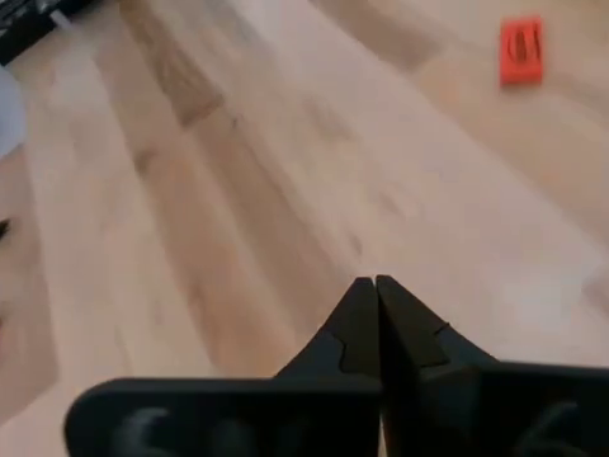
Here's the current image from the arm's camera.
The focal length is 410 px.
In this image, the depth of pixel (x=116, y=424) is roughly 35 millimeters.
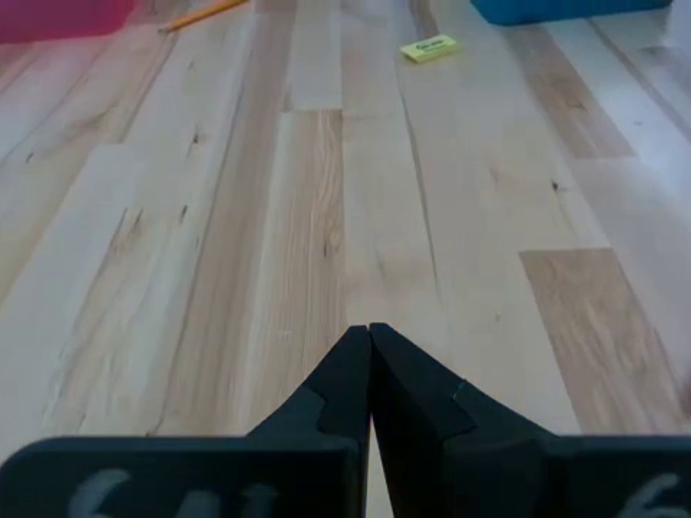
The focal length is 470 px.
In this image, the depth of pixel (x=172, y=346) is roughly 207 millimeters.
